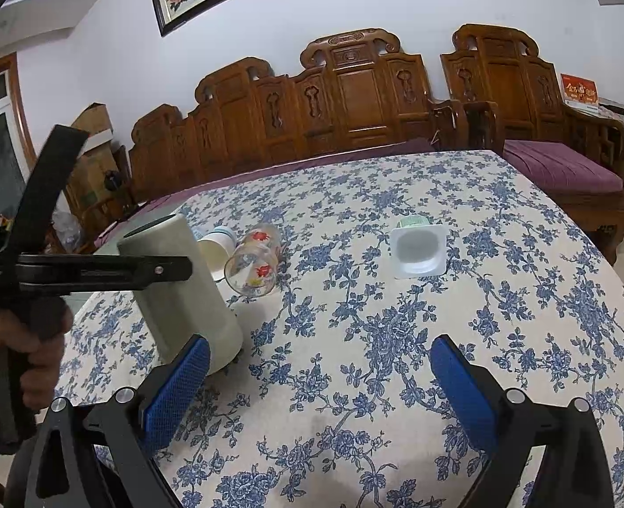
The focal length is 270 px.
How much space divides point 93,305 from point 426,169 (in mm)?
820

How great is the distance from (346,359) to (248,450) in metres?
0.12

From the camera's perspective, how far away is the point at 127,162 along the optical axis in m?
1.80

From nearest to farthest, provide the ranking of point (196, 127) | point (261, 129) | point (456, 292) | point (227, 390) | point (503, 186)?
point (227, 390)
point (456, 292)
point (503, 186)
point (261, 129)
point (196, 127)

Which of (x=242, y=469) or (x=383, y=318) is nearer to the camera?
(x=242, y=469)

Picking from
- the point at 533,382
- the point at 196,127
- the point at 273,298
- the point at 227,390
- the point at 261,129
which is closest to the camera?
the point at 533,382

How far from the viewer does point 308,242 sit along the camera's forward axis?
0.42 m

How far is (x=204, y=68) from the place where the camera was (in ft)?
4.33

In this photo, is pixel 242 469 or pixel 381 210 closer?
pixel 242 469

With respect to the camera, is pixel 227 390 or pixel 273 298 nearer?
pixel 227 390

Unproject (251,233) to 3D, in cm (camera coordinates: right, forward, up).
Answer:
(-8.4, 37.0, 2.8)

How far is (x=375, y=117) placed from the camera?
121.8cm

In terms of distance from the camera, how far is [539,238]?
11.14 inches

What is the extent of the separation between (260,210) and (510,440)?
591 millimetres

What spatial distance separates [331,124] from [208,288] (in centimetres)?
129.6

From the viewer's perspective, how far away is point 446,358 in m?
0.10

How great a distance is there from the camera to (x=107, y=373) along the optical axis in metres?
0.28

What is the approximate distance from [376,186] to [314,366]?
41.6 cm

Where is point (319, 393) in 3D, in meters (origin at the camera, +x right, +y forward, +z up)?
(0.006, 0.212, -0.119)

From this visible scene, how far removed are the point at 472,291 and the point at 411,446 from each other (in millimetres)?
176

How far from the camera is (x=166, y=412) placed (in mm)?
70

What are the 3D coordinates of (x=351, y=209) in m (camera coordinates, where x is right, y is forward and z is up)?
(0.070, 0.481, 0.079)

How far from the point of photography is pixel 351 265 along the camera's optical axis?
34.8cm
